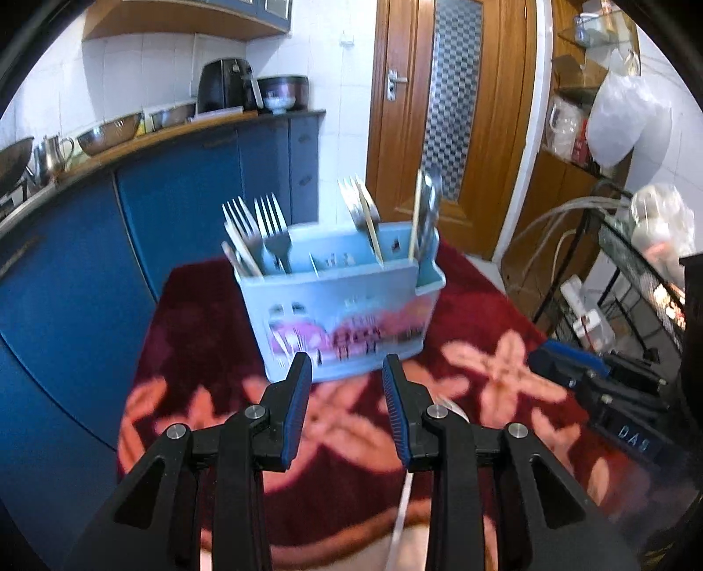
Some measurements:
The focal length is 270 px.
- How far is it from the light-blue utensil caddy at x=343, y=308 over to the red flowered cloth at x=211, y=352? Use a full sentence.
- The direct distance between the light-blue utensil caddy at x=343, y=308 and the red flowered cloth at x=211, y=352 works out to 19.4 centimetres.
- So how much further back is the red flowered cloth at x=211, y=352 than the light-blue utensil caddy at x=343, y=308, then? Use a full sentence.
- The distance from the camera to the red flowered cloth at x=211, y=352 minus the distance to the light-blue utensil caddy at x=343, y=308 comes out to 7.6 centimetres.
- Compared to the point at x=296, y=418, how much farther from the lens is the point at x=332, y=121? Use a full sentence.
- Along the optical axis, the point at x=332, y=121 lies beyond the point at x=296, y=418 by 124.3 centimetres.
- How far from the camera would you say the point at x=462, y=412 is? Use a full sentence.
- In this image, the depth of the point at x=462, y=412 is roughly 24.2 centimetres.
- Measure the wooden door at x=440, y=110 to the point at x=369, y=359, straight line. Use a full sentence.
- Between the wooden door at x=440, y=110 and the point at x=369, y=359, the distance is 144.1 centimetres.
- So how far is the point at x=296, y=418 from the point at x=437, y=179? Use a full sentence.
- Measured in 3D, the distance from the point at x=296, y=418 to the point at x=437, y=179 is 24.9 centimetres.
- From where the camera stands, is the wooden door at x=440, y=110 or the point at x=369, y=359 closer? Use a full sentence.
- Of the wooden door at x=440, y=110 and the point at x=369, y=359, the shallower in depth is the point at x=369, y=359.
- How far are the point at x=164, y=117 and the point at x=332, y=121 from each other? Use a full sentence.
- The real-world distance between the point at x=164, y=117 and the point at x=332, y=121 is approximately 95.0 centimetres.
